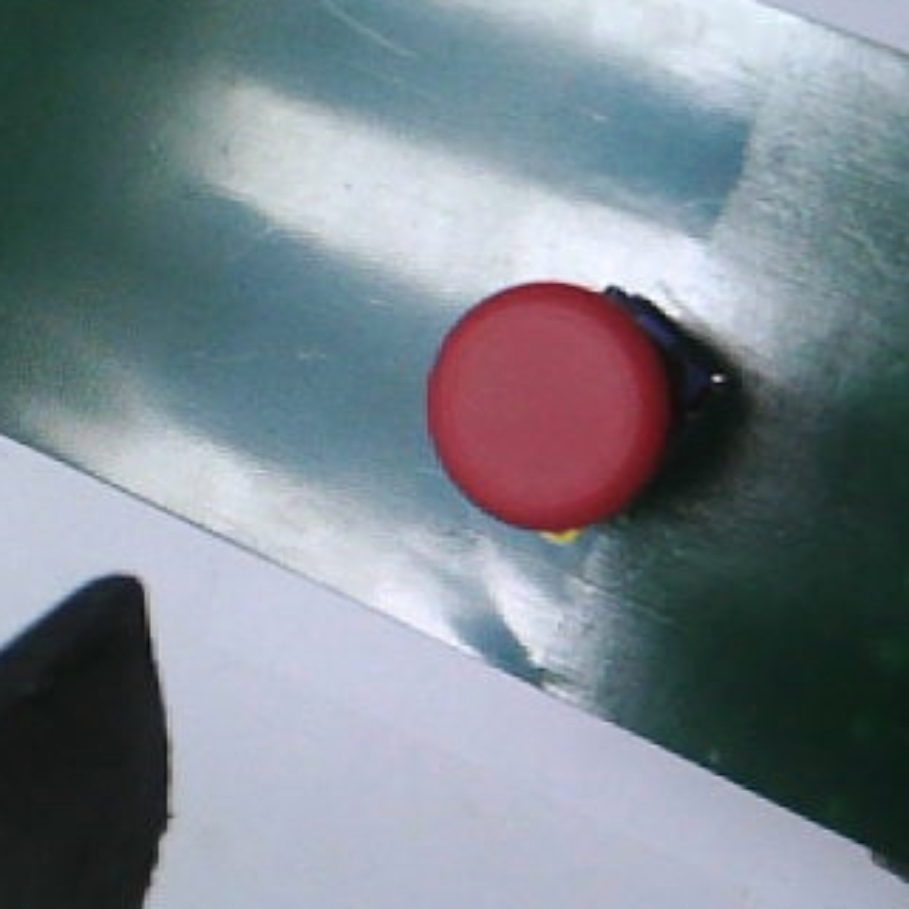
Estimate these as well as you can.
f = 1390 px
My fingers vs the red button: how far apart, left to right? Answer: Probably 0.5 inches to the left.
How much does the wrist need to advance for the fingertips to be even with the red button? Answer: Approximately 2.5 inches.
